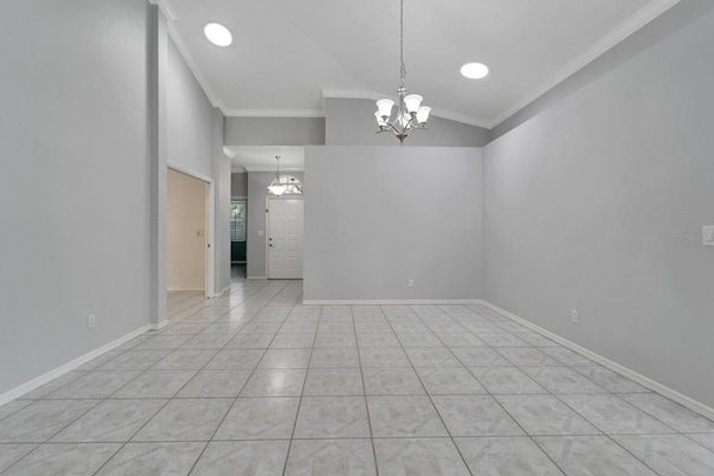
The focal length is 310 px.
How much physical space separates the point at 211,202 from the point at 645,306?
234 inches

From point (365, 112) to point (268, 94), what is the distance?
178cm

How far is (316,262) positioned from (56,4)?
388 cm

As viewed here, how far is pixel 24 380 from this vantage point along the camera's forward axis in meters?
2.12

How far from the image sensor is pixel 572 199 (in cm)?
314

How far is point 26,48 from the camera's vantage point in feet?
6.94

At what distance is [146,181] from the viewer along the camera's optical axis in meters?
3.52

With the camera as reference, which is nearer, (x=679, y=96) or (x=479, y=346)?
(x=679, y=96)

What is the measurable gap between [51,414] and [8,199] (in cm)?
144

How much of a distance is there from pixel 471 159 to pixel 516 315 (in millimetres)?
2521

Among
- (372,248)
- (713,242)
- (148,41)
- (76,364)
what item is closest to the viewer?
(713,242)

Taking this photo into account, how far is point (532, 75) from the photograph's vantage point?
13.1 ft

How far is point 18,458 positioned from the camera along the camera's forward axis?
151 centimetres

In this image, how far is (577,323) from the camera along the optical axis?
10.1 ft

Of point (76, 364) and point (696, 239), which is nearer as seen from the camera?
point (696, 239)

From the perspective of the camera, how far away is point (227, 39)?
4.30 meters

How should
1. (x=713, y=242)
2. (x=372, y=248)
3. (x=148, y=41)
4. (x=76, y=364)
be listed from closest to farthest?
(x=713, y=242), (x=76, y=364), (x=148, y=41), (x=372, y=248)

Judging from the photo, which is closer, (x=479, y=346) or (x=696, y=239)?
(x=696, y=239)

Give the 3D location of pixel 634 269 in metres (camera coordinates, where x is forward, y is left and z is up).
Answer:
(2.50, -2.21, -0.25)

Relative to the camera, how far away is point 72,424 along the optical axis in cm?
180

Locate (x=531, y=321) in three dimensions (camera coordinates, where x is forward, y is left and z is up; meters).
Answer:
(3.80, -2.12, -1.02)

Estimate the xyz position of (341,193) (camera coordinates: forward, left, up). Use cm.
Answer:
(503, 27, 74)

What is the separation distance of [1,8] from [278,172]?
654 centimetres
